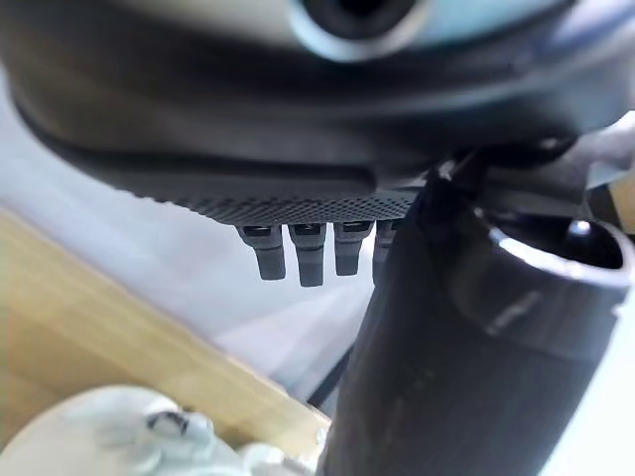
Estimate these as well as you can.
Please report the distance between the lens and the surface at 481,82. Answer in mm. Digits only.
42
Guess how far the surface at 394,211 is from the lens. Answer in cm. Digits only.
9.0
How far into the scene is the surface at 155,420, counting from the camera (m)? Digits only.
0.173
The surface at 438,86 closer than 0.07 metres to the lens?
Yes.
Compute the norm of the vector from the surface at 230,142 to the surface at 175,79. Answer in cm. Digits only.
1.2
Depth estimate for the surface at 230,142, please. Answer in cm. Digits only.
5.0
